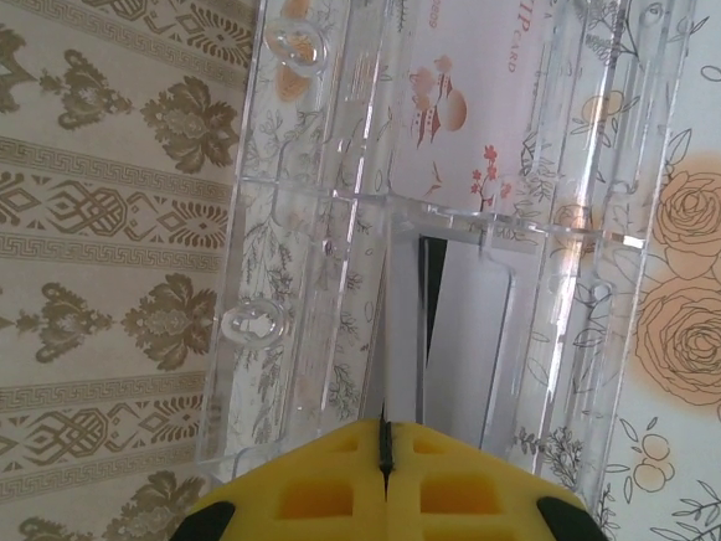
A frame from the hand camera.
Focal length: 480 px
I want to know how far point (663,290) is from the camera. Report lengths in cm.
~15.6 cm
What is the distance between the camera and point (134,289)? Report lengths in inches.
~12.9 in
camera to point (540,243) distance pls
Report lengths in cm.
~18.5 cm
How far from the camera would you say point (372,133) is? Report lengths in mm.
~256 mm
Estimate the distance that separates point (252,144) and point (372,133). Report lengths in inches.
~4.6 in
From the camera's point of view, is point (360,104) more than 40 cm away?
Nope
